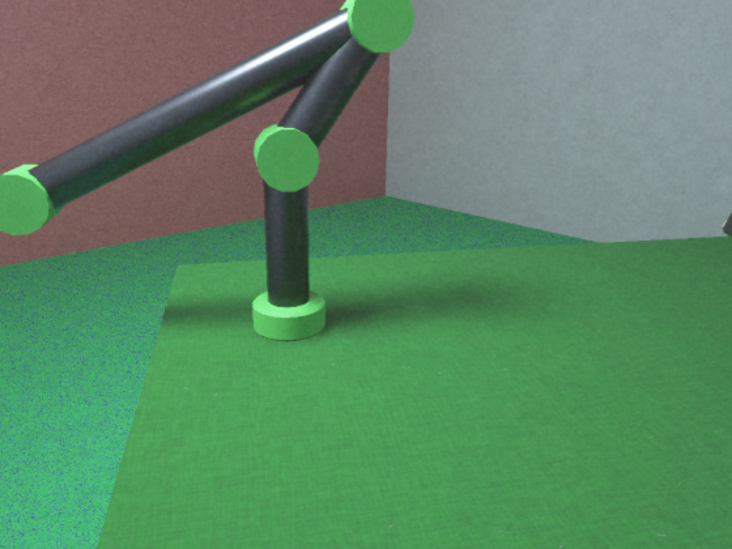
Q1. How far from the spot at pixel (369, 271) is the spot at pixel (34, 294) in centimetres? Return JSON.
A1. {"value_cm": 223.9}

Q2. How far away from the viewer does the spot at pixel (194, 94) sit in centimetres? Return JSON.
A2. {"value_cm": 54.1}

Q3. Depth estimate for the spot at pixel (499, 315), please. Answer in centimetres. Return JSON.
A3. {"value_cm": 69.2}

